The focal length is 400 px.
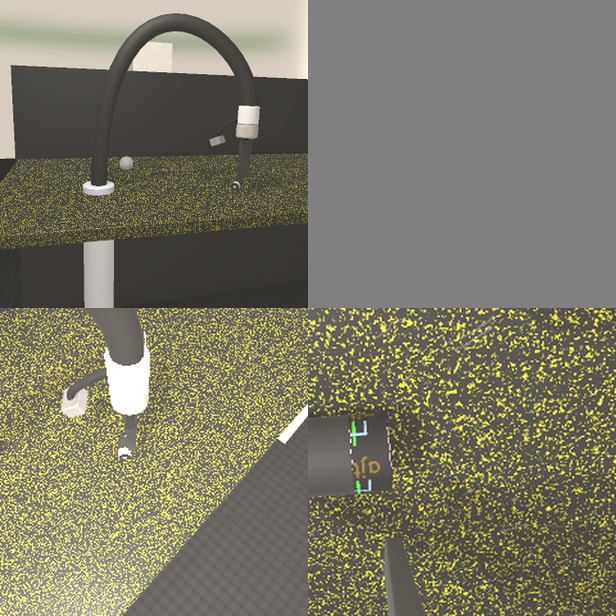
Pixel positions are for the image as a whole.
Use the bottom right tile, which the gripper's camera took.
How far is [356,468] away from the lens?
4.63 inches

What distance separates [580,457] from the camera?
16.8cm

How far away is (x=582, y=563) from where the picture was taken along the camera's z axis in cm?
19.7

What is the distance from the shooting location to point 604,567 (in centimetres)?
20.1

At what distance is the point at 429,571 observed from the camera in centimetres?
18.2

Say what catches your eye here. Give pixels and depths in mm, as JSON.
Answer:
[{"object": "battery", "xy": [310, 457], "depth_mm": 114}]

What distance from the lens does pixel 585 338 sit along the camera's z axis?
5.64 inches
